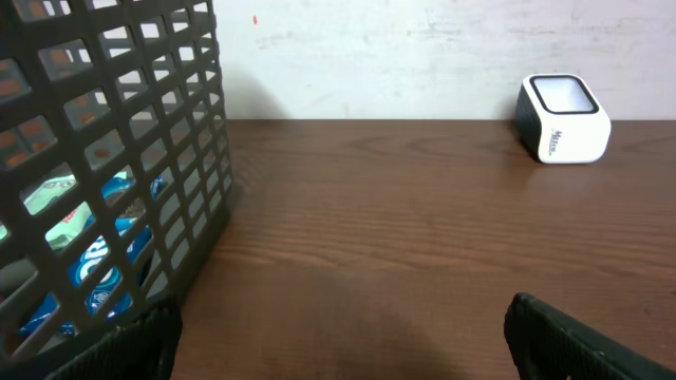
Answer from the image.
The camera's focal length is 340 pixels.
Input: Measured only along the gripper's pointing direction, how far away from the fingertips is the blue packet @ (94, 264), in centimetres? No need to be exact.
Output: 8 cm.
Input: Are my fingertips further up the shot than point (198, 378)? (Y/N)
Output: Y.
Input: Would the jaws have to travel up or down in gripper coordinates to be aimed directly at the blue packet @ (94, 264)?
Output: Down.
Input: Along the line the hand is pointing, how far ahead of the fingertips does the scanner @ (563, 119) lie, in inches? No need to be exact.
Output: 14 in.
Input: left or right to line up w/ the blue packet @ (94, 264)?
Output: Left.
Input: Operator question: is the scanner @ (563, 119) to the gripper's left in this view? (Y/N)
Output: N.
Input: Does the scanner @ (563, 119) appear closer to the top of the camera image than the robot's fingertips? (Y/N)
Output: Y.
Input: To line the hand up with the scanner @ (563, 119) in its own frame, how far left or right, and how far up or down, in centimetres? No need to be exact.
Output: Right 28 cm, then down 4 cm.
